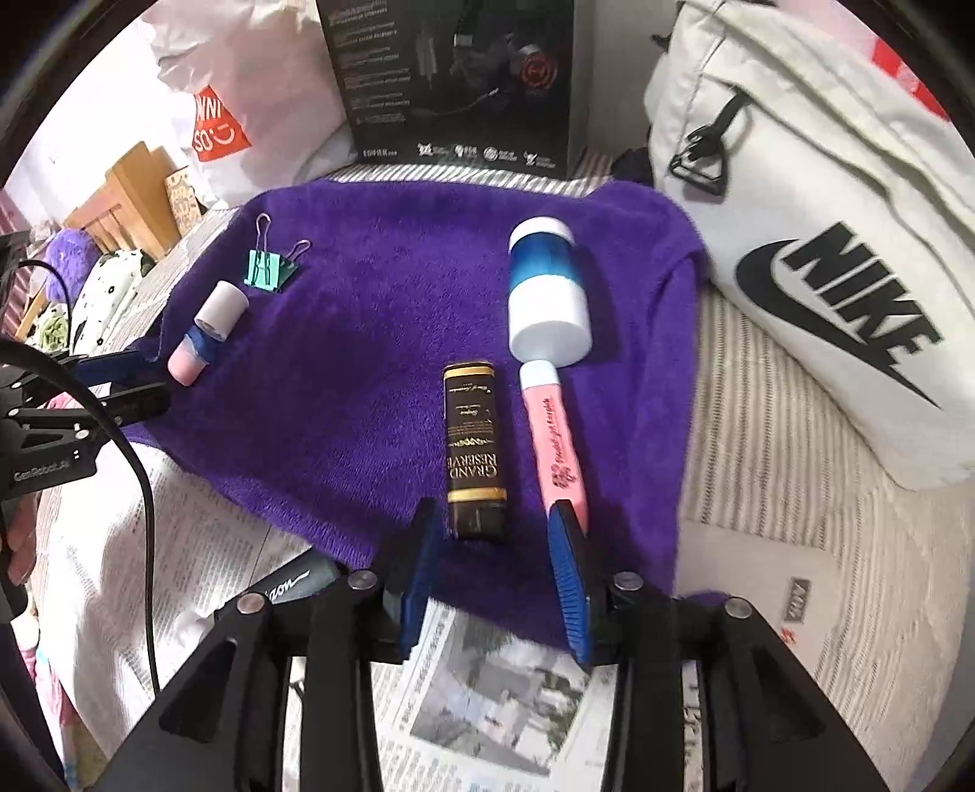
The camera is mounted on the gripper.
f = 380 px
how wide the black Grand Reserve box at (476, 451) is, in cm? A rough figure will do.
I'd estimate 2 cm.

Is the blue-and-white bottle at (547, 293)'s width bigger than 7 cm?
no

Report the depth value at the pink tube at (553, 436). Measure in cm. A rough figure will do.
Roughly 15 cm from the viewpoint.

